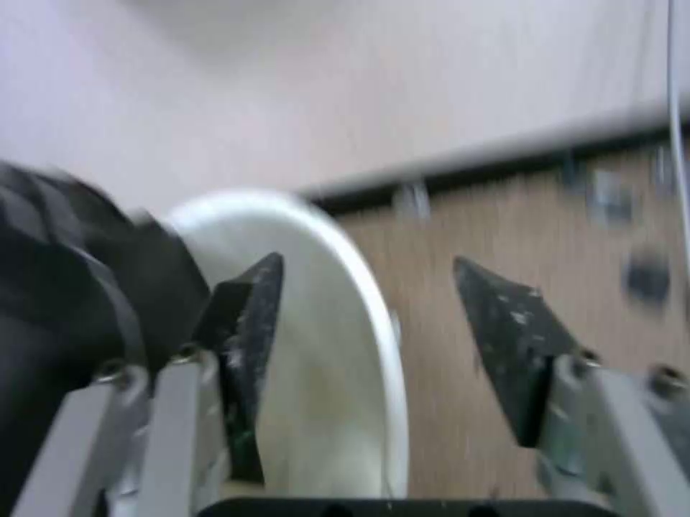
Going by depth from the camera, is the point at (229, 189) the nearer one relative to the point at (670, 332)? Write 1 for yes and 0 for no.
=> 0
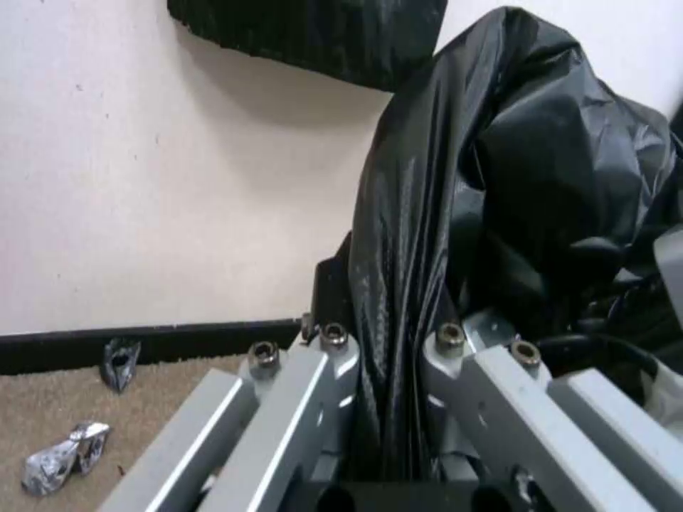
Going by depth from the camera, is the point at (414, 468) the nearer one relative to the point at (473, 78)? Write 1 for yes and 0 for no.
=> 1
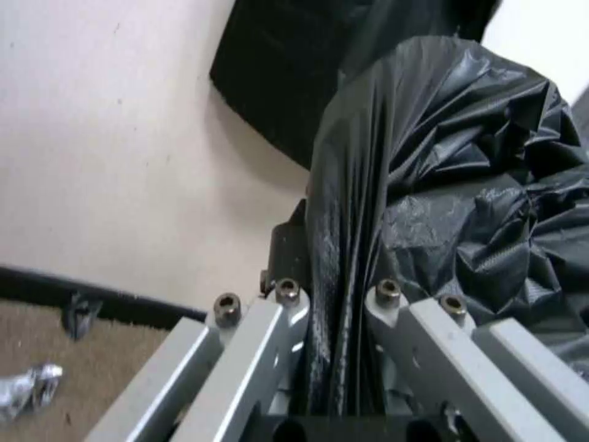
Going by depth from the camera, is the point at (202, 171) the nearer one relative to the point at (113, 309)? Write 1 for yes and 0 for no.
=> 1
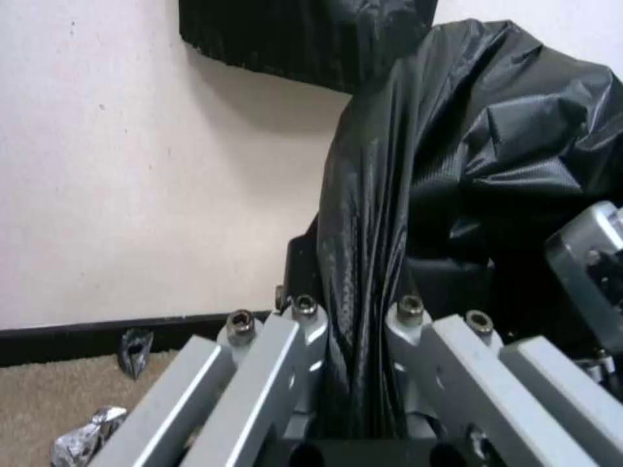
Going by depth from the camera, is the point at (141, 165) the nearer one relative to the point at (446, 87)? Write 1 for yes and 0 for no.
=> 0
